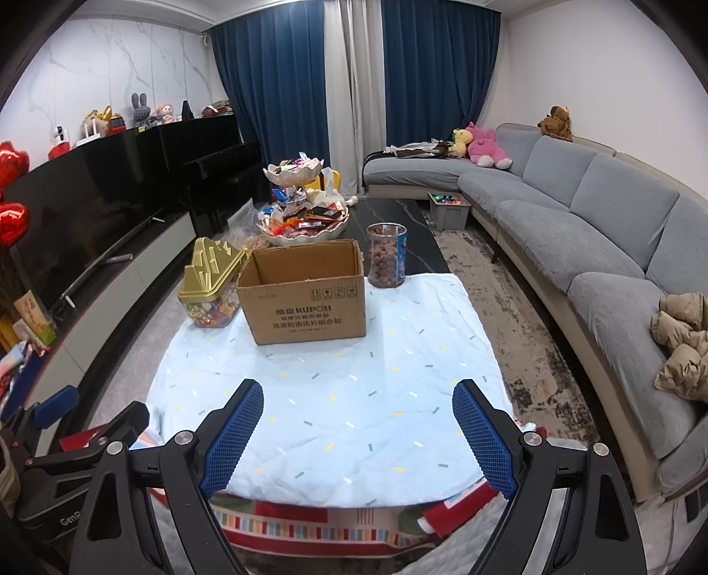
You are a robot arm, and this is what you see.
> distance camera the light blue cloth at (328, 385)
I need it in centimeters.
I'd estimate 46.8 centimeters.
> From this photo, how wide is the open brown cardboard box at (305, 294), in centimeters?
I'd put it at 23.0 centimeters.
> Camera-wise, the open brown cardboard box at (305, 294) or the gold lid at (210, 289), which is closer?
The open brown cardboard box is closest.
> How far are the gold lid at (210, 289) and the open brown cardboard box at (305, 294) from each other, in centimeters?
They're about 24.8 centimeters apart.
